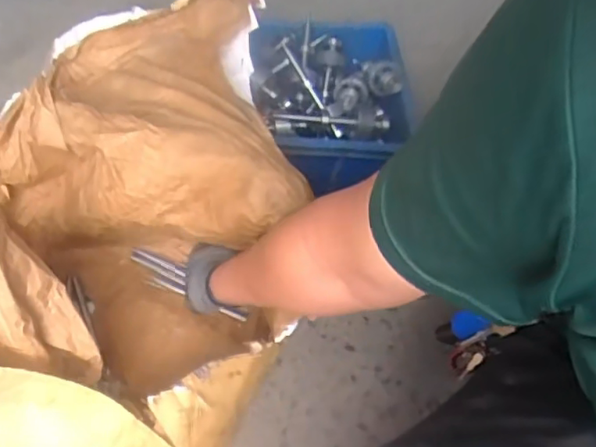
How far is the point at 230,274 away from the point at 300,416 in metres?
0.240

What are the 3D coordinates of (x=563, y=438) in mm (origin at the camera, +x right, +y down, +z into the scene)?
(138, 117, 348)

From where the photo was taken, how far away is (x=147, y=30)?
2.861ft

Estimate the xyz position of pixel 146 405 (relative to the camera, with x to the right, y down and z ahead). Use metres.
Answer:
(-0.168, 0.198, 0.601)

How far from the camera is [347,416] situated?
0.751 m

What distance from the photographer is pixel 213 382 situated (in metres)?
0.629

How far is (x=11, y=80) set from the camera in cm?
102.1

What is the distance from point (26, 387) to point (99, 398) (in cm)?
7.6

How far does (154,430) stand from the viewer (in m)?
0.584

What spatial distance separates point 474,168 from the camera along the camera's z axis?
28.1 centimetres

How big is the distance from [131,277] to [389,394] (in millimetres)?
382

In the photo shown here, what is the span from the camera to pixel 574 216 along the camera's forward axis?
240 mm

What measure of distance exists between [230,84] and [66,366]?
438 millimetres

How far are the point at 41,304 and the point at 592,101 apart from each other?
49.4 cm

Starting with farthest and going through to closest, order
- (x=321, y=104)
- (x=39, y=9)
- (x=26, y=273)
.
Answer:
(x=39, y=9) > (x=321, y=104) > (x=26, y=273)

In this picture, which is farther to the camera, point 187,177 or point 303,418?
point 303,418

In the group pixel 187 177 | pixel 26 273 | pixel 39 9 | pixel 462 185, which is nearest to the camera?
pixel 462 185

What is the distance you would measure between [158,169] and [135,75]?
22.4 cm

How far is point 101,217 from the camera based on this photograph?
0.698 meters

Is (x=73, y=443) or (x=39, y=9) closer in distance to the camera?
(x=73, y=443)

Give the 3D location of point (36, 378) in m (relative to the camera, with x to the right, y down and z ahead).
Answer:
(-0.261, 0.155, 0.527)

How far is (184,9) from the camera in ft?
2.865

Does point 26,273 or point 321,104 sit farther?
point 321,104
